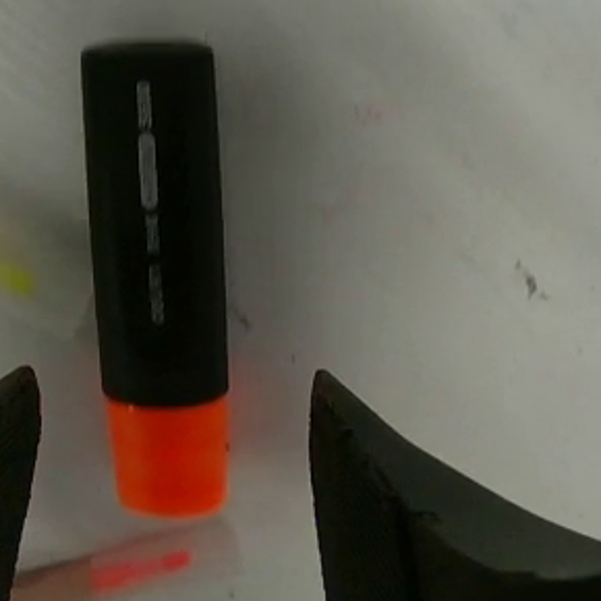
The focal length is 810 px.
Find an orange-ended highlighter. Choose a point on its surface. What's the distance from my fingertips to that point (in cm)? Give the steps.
Where the fingertips would meet: at (171, 388), depth ≈ 14.9 cm
Orange-ended highlighter: at (152, 129), depth ≈ 14.6 cm
Forward = object depth − fingertip depth = 14.6 − 14.9 = -0.3 cm
Right of the fingertips ≈ -0.3 cm
Down from the fingertips ≈ -4.7 cm
Straight-line distance = √(forward² + right² + down²) = √((-0.3)² + (-0.3)² + (-4.7)²) = 4.7 cm
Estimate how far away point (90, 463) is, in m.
0.201
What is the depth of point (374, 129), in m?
0.156
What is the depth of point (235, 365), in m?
0.185
